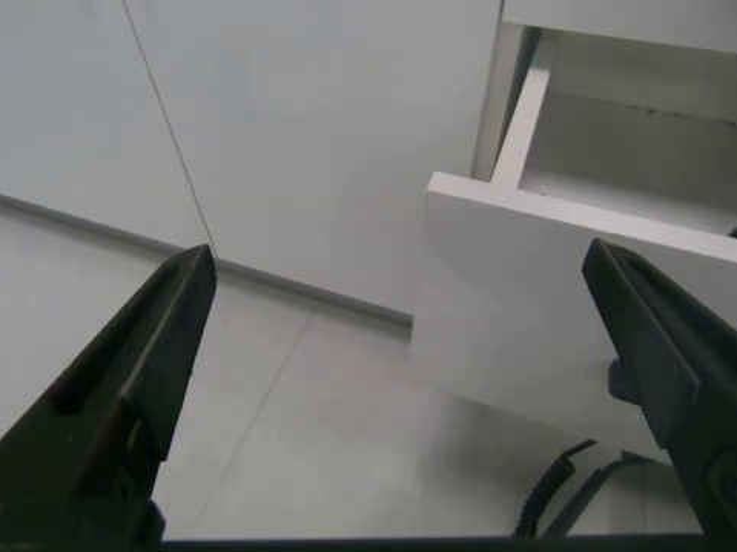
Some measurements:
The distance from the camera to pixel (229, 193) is 65.1 cm.
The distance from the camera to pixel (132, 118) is 61.8 cm.
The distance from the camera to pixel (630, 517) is 62.2 cm.
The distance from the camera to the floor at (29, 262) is 90.2 cm.
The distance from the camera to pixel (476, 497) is 64.5 cm.
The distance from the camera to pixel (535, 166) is 54.9 cm.
